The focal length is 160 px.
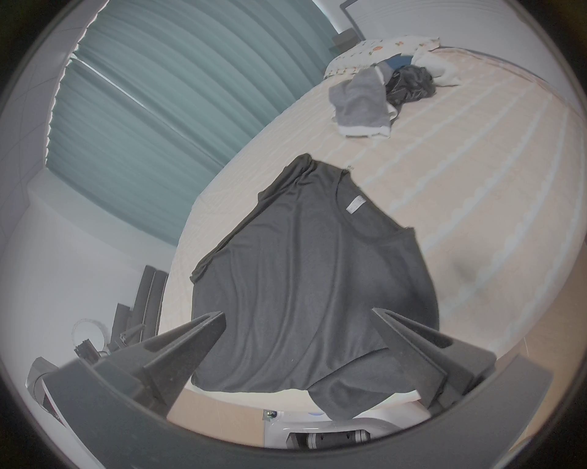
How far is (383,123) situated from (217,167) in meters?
1.609

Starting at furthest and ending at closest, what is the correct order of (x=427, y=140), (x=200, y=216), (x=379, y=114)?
(x=200, y=216), (x=379, y=114), (x=427, y=140)

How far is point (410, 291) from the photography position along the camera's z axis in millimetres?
154

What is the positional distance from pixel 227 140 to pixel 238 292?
1482mm

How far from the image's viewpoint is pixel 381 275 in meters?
0.186

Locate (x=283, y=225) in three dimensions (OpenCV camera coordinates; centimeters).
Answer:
(-2.1, -2.0, 35.5)

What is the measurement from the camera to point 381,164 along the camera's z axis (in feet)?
0.867

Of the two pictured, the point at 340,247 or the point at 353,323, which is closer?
the point at 353,323

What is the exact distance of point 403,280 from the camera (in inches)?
6.49

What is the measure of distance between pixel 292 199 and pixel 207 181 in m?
1.597

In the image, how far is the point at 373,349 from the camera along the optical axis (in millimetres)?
148

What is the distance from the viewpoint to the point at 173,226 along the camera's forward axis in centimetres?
192.1

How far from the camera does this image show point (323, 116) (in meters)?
0.517

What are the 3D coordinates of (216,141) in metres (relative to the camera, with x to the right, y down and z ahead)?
(-0.731, -0.879, 1.289)

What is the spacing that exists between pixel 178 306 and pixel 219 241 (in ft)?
1.199

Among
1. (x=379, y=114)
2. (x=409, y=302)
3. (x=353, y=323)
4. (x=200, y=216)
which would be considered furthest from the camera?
(x=200, y=216)

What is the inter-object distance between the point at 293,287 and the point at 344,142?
364mm

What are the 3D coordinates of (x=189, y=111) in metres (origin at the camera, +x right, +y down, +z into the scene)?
(-0.929, -1.090, 1.029)

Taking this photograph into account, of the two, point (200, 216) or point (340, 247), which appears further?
point (200, 216)

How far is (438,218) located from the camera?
0.544 ft

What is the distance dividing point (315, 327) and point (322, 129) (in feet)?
1.802

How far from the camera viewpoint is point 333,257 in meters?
0.244
